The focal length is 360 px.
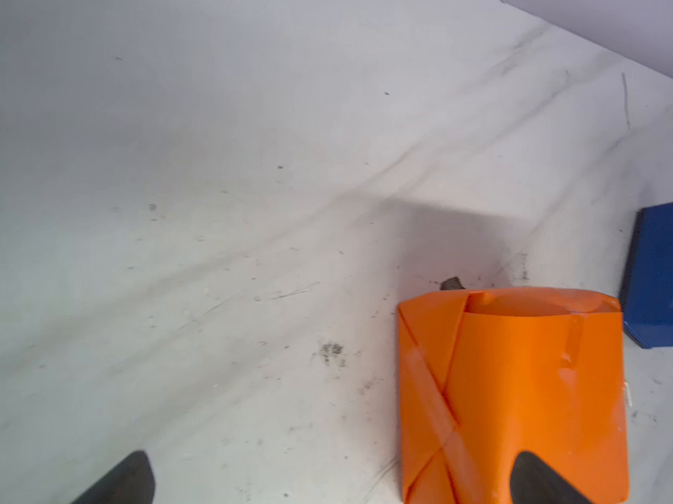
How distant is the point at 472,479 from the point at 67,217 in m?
0.261

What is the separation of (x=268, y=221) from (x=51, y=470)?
0.170 meters

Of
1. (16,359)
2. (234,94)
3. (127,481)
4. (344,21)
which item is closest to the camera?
(127,481)

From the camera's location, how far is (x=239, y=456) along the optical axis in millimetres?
211

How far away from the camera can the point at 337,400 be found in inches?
9.62

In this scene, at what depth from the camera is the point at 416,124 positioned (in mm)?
313

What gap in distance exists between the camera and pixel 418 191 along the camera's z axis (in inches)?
11.96

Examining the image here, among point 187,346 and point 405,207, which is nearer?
point 187,346

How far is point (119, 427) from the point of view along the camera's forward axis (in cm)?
18.8

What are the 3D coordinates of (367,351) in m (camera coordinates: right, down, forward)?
(0.023, 0.069, 0.260)

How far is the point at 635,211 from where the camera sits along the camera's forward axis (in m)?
0.457

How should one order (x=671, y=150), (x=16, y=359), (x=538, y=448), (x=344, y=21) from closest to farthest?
(x=16, y=359)
(x=538, y=448)
(x=344, y=21)
(x=671, y=150)

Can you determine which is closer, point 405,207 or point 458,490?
point 458,490

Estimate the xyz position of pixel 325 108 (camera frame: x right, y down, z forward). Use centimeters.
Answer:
(-0.9, -10.1, 27.5)

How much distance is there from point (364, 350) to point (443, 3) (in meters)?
0.309

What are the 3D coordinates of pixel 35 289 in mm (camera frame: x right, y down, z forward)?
(-154, 18, 183)

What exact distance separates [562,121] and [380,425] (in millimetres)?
371

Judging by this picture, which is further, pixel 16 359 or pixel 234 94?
pixel 234 94

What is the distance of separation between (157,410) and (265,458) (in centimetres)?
7.1

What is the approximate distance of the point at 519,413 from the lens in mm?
197

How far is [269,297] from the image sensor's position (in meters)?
0.234

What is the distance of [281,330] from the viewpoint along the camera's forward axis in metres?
0.235

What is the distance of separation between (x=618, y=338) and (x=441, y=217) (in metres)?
0.150
